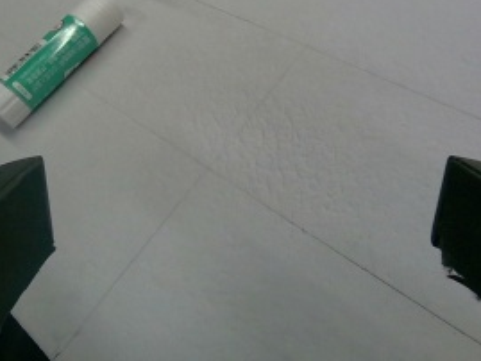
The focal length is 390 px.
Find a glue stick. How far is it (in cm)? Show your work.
Position in the image: (50, 56)
Endpoints: (38, 42), (68, 75)
Size in the image = sqrt((68 - 38)**2 + (75 - 42)**2) = 45 px
Real size ~ 2.4 cm
Distance = focal length * real size / size in the image = 390 * 2.4 / 45 = 20.8 cm
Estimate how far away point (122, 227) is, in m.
0.19
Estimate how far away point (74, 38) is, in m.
0.23
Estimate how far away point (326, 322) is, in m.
0.15
